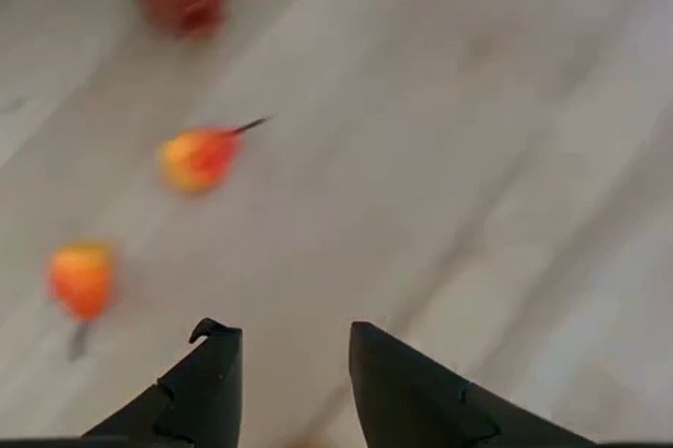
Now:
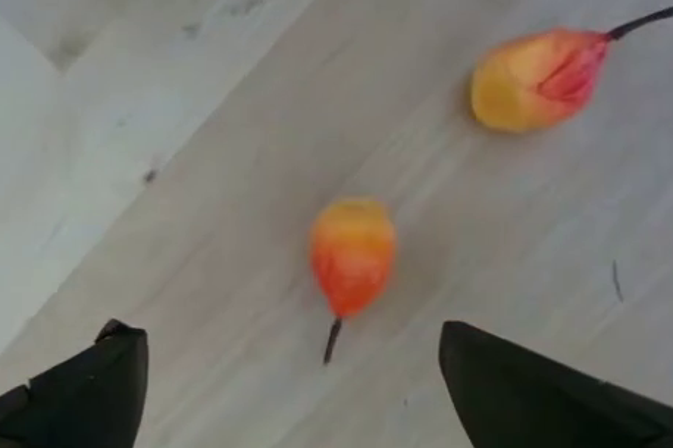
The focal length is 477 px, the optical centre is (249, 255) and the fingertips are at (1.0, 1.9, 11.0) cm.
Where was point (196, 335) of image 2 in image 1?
out of view
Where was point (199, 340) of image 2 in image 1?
out of view
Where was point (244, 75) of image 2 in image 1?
[12, 153]
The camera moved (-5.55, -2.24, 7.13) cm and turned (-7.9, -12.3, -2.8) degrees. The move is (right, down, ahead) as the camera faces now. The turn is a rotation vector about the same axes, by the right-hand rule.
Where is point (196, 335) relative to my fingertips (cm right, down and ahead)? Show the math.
In image 1: out of view, so can't triangulate
Depth by eye ≈ 16.3 cm
Right of the camera = (x − centre x) × depth ÷ focal length = (196 − 249) × 16.3 ÷ 477 = -1.8 cm
Down from the camera = (y − centre y) × depth ÷ focal length = (335 − 255) × 16.3 ÷ 477 = 2.7 cm
Offset = (right, down, depth) − fingertips = (-1.8, 2.7, 16.3) − (1.0, 1.9, 11.0) = (-2.8, 0.8, 5.3) cm
Between the fingers? no
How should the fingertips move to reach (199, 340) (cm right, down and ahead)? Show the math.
In image 1: out of view, so can't triangulate
Depth by eye ≈ 16.3 cm
Right of the camera = (x − centre x) × depth ÷ focal length = (199 − 249) × 16.3 ÷ 477 = -1.7 cm
Down from the camera = (y − centre y) × depth ÷ focal length = (340 − 255) × 16.3 ÷ 477 = 2.9 cm
Offset = (right, down, depth) − fingertips = (-1.7, 2.9, 16.3) − (1.0, 1.9, 11.0) = (-2.7, 1.0, 5.3) cm
Between the fingers? no
